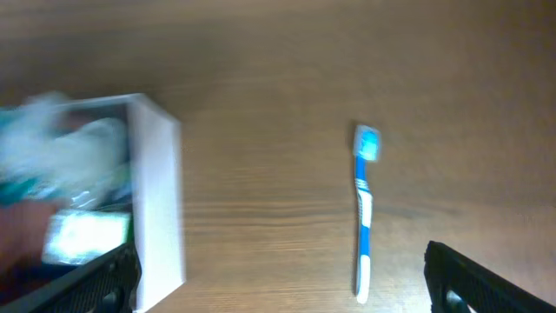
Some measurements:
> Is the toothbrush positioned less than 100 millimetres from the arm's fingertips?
no
